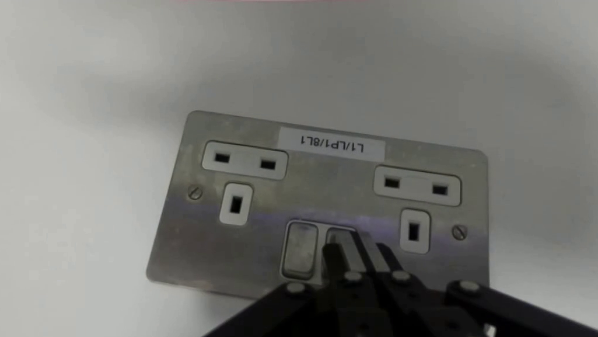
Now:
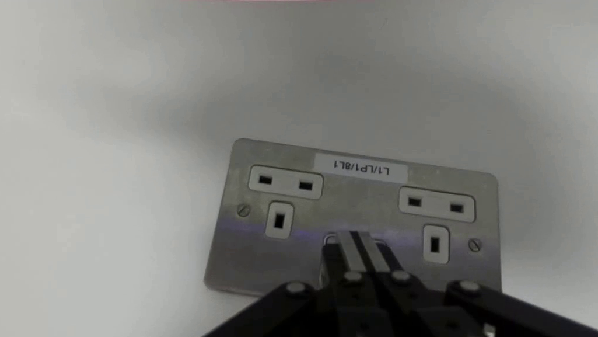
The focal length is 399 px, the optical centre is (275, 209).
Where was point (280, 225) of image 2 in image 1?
[237, 209]
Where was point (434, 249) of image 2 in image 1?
[412, 237]
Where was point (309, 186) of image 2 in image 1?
[272, 165]
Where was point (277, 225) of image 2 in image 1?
[234, 209]
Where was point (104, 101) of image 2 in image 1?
[42, 69]
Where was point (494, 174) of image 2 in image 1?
[484, 151]
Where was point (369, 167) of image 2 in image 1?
[340, 144]
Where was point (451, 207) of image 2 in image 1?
[434, 189]
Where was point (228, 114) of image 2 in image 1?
[183, 83]
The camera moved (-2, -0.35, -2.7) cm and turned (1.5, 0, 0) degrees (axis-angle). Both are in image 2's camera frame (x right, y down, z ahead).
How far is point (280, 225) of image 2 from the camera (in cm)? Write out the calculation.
Match in image 1: (237, 209)
Lens distortion: small
Without the rotation = (237, 209) rotated by (-1.5, 0, 0) degrees = (237, 219)
Disparity in x = 237 - 280 = -43 px
Pixels from centre = 237 - 275 = -38 px
Depth = (focal length × move right - pixels from centre × move ahead) / disparity = (399 × (-2) - (-38) × (-2.7)) / (-43) = (-798 - 102.6) / (-43) = -900.6 / (-43) = 20.9 cm
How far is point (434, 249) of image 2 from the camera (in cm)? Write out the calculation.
Match in image 1: (412, 237)
Lens distortion: small
Without the rotation = (412, 237) rotated by (-1.5, 0, 0) degrees = (412, 248)
Disparity in x = 412 - 434 = -22 px
Pixels from centre = 412 - 275 = 137 px
Depth = (focal length × move right - pixels from centre × move ahead) / disparity = (399 × (-2) - 137 × (-2.7)) / (-22) = (-798 - (-369.9)) / (-22) = -428.1 / (-22) = 19.5 cm
